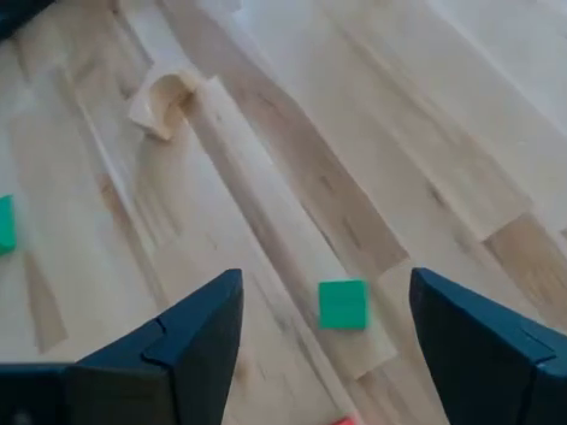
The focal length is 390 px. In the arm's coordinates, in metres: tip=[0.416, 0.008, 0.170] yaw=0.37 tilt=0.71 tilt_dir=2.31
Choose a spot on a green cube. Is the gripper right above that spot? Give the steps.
Green cube: pixel (341, 305)
Going straight down, the gripper lands at: (383, 314)
Gap right in the picture ≈ -0.025 m
Gap up in the picture ≈ 0.005 m
Picture right, in the arm's axes = (cos(yaw), sin(yaw)) = (cos(0.37), sin(0.37)) = (0.932, 0.362)
Picture up, in the arm's axes = (-sin(yaw), cos(yaw)) = (-0.362, 0.932)
Move = gap right · picture right + gap up · picture up = -0.025 · (0.932, 0.362) + 0.005 · (-0.362, 0.932) = (-0.025, -0.004) m
Goal = tip + move = (0.416, 0.008) + (-0.025, -0.004) = (0.391, 0.004) m
Distance to move = √((-0.025)² + (-0.004)²) = 0.025 m
Lined up (within 0.02 m)? 0.025 ≥ 0.02, so no
